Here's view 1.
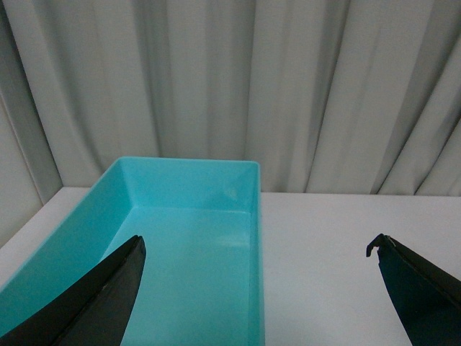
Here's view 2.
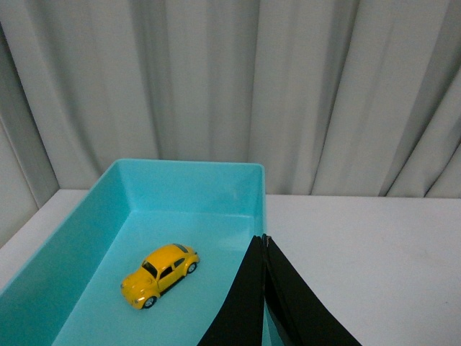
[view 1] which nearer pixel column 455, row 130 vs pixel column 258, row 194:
pixel column 258, row 194
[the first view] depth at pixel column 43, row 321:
6.2 cm
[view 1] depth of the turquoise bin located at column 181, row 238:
46.1 cm
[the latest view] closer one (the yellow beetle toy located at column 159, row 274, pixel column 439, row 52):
the yellow beetle toy located at column 159, row 274
